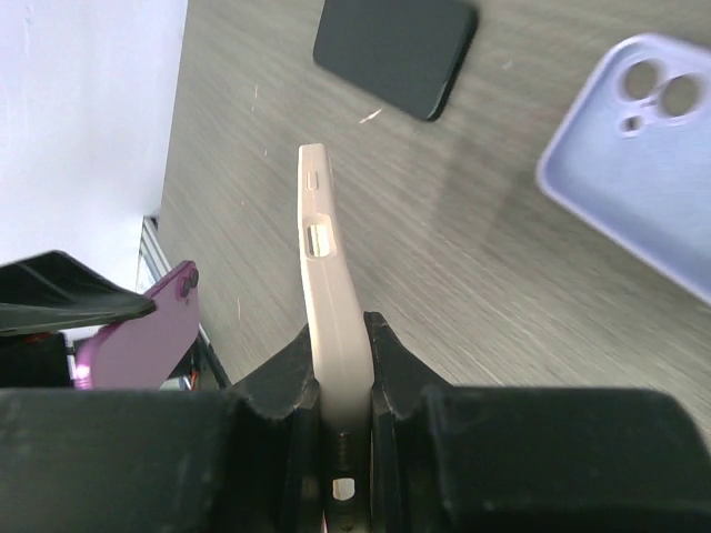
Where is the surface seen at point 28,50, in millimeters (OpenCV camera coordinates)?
(-434, -285, 569)

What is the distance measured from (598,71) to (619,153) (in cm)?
3.8

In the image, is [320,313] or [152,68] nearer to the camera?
[320,313]

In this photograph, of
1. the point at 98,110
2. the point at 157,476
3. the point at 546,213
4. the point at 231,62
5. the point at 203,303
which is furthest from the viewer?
the point at 98,110

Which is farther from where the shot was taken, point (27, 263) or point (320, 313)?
point (27, 263)

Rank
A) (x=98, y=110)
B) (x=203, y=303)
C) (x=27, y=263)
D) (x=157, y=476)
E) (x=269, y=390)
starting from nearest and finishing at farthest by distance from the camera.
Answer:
(x=157, y=476) < (x=269, y=390) < (x=27, y=263) < (x=203, y=303) < (x=98, y=110)

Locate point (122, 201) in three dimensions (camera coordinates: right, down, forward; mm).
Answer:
(-411, -113, 758)

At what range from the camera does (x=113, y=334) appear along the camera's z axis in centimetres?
23.6

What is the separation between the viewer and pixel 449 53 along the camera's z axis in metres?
0.256

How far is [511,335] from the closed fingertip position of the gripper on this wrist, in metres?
0.133

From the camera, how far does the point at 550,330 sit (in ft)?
0.747

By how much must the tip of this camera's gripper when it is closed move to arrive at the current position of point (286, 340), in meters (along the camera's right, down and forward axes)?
(-0.068, 0.057, 0.288)

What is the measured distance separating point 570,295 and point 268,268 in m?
0.309

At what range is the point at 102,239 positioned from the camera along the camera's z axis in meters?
0.780

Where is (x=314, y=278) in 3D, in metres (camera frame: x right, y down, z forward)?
(-0.010, 0.003, 0.104)

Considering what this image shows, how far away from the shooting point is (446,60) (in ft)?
0.847

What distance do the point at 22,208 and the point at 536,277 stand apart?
2.528 ft

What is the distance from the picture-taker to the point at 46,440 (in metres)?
0.031

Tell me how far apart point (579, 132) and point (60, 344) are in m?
0.335

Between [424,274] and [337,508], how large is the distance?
0.697 feet

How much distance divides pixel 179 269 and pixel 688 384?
0.318m

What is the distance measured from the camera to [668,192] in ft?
0.597

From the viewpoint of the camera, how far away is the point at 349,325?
0.091 m

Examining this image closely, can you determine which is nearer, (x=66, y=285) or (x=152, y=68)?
(x=66, y=285)

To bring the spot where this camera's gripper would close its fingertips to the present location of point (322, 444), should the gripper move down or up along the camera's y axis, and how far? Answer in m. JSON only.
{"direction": "down", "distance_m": 0.018}

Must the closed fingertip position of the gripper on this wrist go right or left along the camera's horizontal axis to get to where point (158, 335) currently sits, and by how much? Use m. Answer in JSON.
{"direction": "left", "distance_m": 0.126}

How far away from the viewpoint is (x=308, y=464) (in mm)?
66
